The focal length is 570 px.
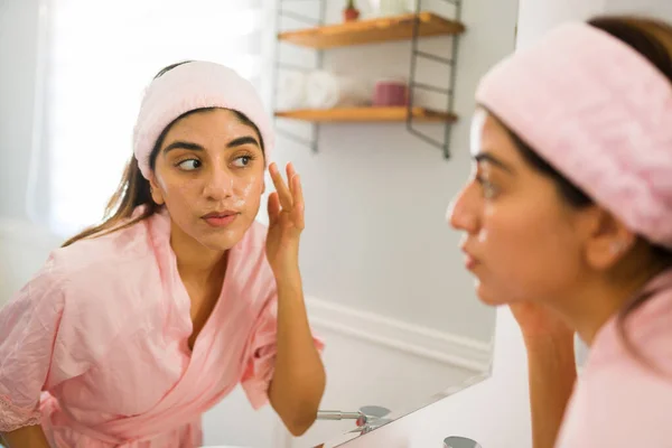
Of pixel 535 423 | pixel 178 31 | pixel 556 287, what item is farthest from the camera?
pixel 535 423

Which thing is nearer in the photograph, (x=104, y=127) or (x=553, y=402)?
(x=104, y=127)

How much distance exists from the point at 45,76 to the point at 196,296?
312 millimetres

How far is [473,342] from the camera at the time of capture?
109cm

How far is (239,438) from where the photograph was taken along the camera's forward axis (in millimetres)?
724

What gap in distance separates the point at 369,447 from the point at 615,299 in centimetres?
47

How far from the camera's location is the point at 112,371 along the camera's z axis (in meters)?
0.64

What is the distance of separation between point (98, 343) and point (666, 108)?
0.59 metres

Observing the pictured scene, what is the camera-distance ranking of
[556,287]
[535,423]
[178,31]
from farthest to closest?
[535,423], [178,31], [556,287]

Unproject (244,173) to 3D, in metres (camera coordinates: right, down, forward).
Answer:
(-0.11, -0.06, 0.66)

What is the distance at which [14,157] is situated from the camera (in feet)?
1.77

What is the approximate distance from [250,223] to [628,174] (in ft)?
1.41

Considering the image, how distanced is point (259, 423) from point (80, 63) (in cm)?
48

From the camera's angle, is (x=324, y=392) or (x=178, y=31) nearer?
(x=178, y=31)

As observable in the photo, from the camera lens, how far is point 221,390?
730mm

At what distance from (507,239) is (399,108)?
503mm

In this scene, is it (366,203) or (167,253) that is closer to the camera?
(167,253)

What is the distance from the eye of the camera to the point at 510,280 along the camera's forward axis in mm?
531

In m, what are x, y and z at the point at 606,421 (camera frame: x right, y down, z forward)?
(0.21, 0.15, 0.45)

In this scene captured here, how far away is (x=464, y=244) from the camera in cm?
56

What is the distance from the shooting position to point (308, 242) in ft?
2.67

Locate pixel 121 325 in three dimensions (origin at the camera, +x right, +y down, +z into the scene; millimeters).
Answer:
(-240, 113, 637)

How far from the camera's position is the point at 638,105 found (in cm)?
44
